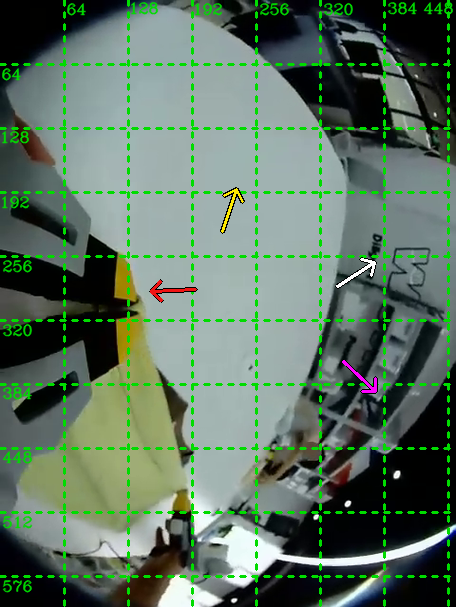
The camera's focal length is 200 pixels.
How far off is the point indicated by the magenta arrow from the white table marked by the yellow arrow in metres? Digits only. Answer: 2.31
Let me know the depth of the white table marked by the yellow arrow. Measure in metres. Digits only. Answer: 0.17
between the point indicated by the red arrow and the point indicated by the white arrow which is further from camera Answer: point indicated by the white arrow
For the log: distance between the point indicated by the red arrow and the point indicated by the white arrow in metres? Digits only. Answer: 2.42
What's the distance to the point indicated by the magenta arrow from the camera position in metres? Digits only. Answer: 1.57
